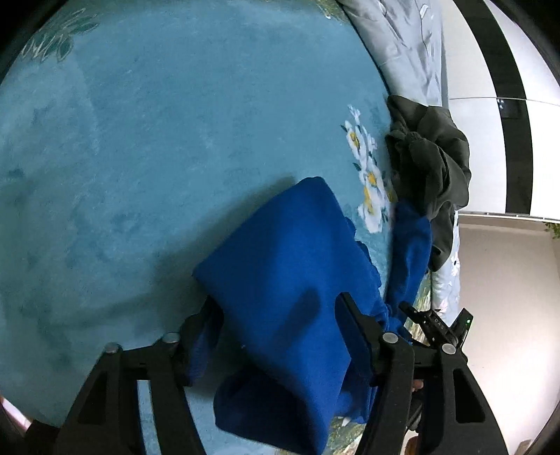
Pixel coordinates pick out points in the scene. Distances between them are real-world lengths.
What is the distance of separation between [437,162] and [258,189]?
0.287 metres

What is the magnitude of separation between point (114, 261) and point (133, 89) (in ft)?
0.359

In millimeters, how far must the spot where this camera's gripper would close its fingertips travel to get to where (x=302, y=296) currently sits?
16

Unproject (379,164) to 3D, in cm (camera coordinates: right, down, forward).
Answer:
(16.3, -12.5, 30.5)

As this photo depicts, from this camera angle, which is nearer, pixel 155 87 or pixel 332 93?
pixel 155 87

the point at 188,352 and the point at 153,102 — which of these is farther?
the point at 153,102

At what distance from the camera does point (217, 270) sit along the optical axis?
0.386 feet

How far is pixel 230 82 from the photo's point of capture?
13.5cm

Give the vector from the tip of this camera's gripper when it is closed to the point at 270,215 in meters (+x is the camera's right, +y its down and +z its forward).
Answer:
(-0.004, -0.051, 0.004)

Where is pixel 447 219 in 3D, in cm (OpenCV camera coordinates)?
(41.3, -5.4, 40.5)

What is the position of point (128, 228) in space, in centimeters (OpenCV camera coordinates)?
(-8.6, -0.8, 10.2)

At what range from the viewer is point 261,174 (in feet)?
0.533

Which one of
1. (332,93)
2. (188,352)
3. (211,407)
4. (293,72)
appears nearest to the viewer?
(188,352)

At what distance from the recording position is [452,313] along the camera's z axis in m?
0.830

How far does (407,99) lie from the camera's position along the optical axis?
32.2 centimetres

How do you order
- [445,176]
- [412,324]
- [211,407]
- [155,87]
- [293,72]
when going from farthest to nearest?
[412,324]
[445,176]
[293,72]
[211,407]
[155,87]

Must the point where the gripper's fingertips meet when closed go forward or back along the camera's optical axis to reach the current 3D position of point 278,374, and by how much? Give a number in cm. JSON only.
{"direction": "back", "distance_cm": 2.6}

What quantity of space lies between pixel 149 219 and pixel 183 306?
0.195ft

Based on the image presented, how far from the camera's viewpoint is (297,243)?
0.437 feet

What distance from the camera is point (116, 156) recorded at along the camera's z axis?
92 millimetres

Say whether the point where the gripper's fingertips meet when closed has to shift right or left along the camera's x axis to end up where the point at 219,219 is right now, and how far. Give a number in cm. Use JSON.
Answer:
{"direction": "left", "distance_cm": 3.9}

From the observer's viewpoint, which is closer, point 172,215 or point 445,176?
point 172,215

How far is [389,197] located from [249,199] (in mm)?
281

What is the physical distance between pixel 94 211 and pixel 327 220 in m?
0.152

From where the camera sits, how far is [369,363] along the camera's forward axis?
0.067m

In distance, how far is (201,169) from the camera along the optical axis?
0.130 m

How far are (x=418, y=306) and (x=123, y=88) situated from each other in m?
0.781
